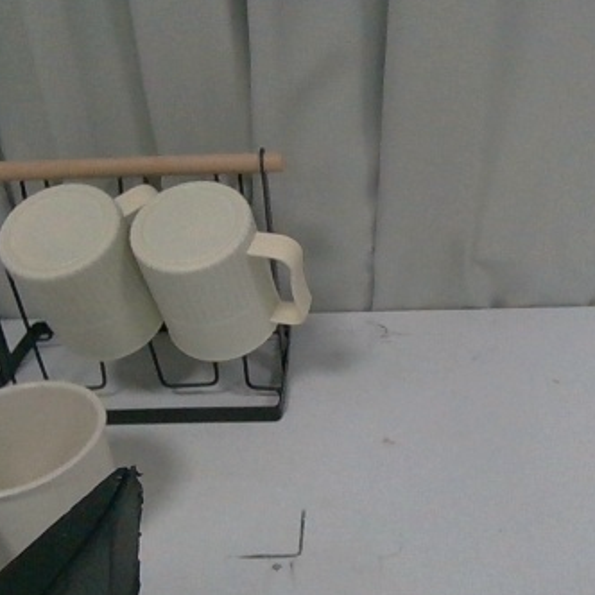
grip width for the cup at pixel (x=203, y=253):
8.6 centimeters.
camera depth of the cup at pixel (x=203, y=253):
41.4 centimeters.
